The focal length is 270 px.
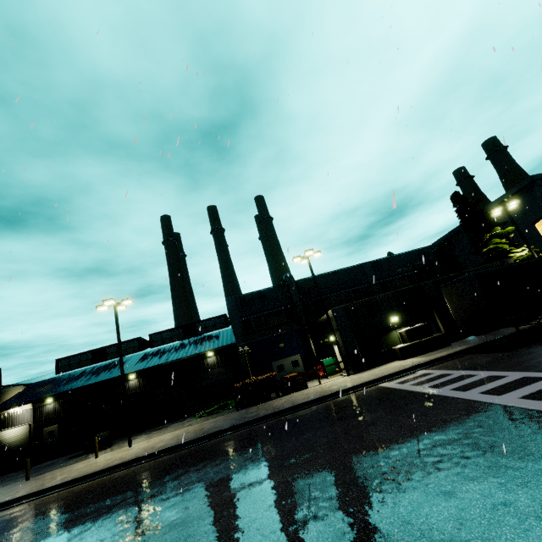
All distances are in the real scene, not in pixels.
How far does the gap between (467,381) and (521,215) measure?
4338cm

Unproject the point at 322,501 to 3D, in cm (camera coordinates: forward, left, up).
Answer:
(539, -102, -459)

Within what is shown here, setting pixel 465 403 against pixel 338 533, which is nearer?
pixel 338 533

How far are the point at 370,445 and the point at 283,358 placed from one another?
67.9 ft

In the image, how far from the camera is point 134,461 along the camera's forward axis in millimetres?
13508

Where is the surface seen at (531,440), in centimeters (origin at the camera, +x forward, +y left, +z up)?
(531, -510, -333)

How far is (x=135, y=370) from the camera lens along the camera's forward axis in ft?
90.8

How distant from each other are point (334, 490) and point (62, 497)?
12.8 meters

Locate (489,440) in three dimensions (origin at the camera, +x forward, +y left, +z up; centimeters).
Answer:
(578, -465, -362)

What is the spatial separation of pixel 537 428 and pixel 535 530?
10.8 ft

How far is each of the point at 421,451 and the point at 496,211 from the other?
92.9 feet

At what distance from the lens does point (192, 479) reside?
888 cm

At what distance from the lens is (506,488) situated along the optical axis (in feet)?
13.9

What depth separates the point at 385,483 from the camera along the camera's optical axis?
17.6 ft

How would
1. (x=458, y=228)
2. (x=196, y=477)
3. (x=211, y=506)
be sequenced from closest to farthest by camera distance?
(x=211, y=506) < (x=196, y=477) < (x=458, y=228)

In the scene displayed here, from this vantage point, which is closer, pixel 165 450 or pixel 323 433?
pixel 323 433

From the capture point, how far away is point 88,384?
87.8ft

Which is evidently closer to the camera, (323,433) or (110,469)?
(323,433)

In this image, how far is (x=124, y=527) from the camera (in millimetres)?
6926

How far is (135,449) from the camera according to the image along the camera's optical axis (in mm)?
16297

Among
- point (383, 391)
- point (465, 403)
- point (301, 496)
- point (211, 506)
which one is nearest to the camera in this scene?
point (301, 496)

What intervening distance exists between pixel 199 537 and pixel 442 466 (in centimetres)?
506

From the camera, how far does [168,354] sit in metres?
30.5
